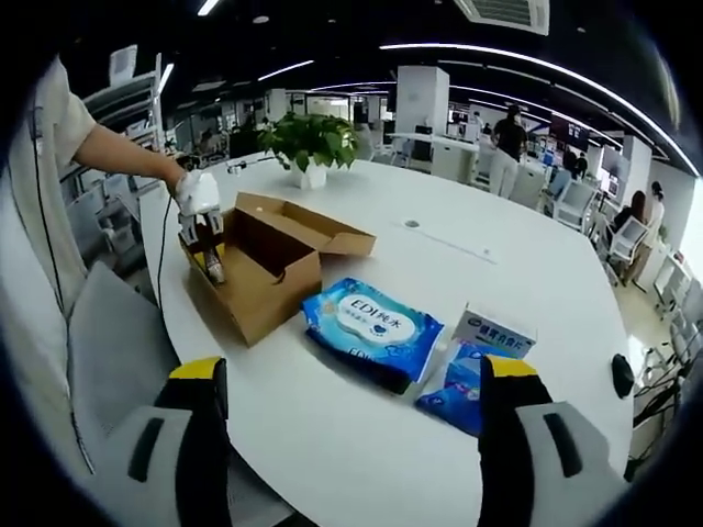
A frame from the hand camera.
The camera sees the blue wet-wipe pack located at (x=368, y=324) at a depth of 285 mm.
The camera sees the small white carton located at (x=494, y=329) at a depth of 256 mm.
The camera sees the point at (x=291, y=100) at a depth of 5522 mm.
The camera sees the white round table located at (x=461, y=253) at a depth of 498 mm.
The camera sees the potted plant located at (x=311, y=141) at a depth of 705 mm.
The camera sees the point at (x=404, y=392) at a depth of 244 mm.
The distance between the lens and the point at (x=189, y=145) is 4460 mm.
As for the point at (x=335, y=387) and the point at (x=213, y=124), the farther away is the point at (x=213, y=124).
